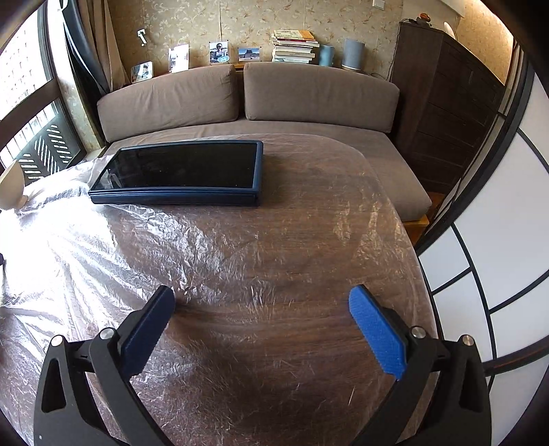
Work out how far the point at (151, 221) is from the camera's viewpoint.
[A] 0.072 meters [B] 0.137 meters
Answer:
[B]
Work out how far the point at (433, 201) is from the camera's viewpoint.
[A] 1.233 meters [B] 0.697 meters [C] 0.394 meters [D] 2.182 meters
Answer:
[A]
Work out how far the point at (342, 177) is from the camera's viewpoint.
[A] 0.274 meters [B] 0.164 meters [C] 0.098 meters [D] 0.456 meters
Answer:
[B]
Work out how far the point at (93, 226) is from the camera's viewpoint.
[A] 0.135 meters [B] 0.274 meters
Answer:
[A]
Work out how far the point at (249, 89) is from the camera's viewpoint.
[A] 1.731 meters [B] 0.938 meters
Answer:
[B]
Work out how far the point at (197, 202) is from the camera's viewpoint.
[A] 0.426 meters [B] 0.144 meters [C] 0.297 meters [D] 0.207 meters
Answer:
[B]
